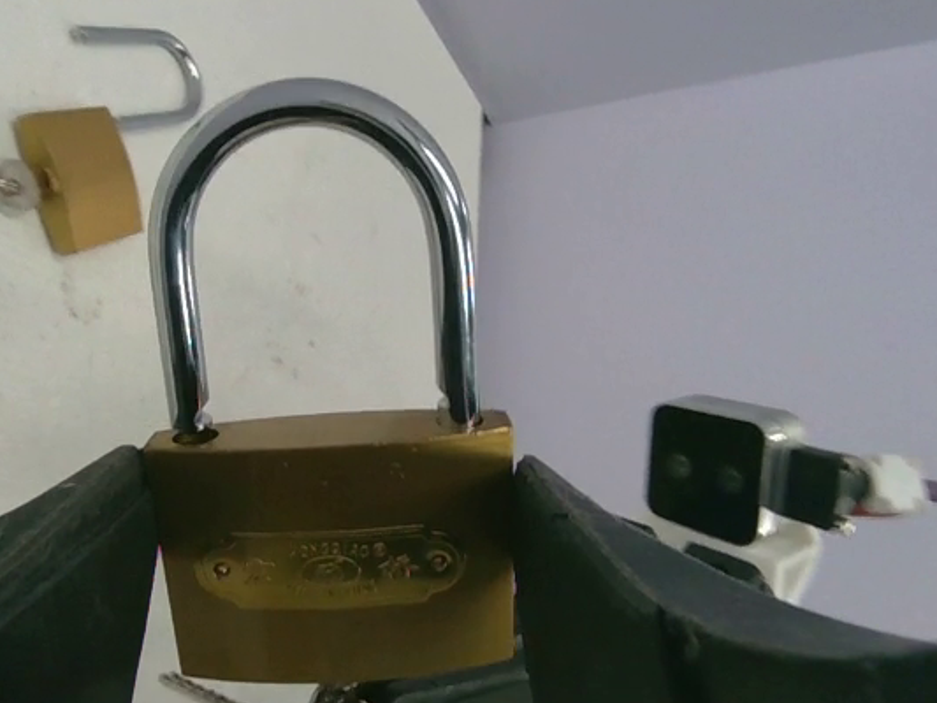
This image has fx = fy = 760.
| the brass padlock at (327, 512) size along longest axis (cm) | 10.8 |
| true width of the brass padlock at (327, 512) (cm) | 5.5 |
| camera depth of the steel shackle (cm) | 12.3 |
